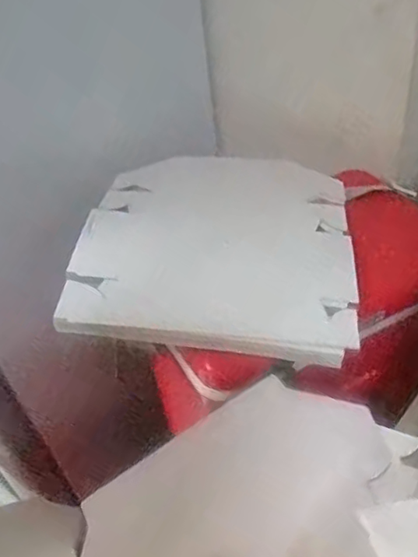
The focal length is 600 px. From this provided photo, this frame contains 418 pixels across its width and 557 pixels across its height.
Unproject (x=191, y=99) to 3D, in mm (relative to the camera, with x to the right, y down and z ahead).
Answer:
(-26, -297, 1083)

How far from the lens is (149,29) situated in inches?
39.60

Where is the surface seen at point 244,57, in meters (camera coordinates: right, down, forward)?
(0.051, -0.298, 0.876)

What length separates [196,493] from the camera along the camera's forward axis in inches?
14.66

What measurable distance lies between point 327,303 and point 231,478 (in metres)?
0.279

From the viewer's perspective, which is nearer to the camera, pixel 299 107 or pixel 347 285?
pixel 347 285

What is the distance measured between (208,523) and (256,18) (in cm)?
68.5

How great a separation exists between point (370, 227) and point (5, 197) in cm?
52.5

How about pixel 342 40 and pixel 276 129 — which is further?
pixel 276 129

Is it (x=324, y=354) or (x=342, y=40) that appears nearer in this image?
(x=324, y=354)

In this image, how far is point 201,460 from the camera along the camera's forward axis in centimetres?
38.4

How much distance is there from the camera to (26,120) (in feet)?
2.970

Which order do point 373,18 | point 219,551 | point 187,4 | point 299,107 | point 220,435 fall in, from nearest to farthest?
point 219,551
point 220,435
point 373,18
point 299,107
point 187,4

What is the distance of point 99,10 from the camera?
0.940 metres

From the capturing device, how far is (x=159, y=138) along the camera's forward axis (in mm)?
1080

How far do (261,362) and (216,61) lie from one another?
490 millimetres

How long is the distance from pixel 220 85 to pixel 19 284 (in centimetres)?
43.0

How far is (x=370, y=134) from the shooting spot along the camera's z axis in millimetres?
819

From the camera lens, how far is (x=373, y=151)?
2.696 ft

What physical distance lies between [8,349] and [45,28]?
468 mm

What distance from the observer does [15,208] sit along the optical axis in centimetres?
93.5

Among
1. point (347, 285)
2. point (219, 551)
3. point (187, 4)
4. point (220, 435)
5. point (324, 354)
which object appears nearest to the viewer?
point (219, 551)

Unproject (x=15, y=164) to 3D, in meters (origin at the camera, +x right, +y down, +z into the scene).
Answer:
(-0.274, -0.157, 0.909)
